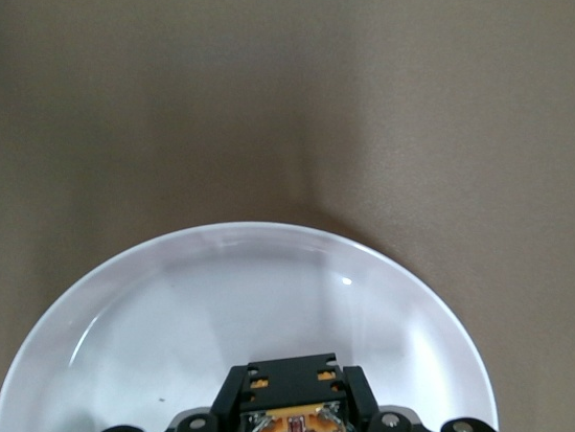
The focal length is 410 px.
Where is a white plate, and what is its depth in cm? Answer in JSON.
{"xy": [137, 347], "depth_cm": 15.2}
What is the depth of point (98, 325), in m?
0.148
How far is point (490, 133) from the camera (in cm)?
15.4
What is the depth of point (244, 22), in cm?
14.1
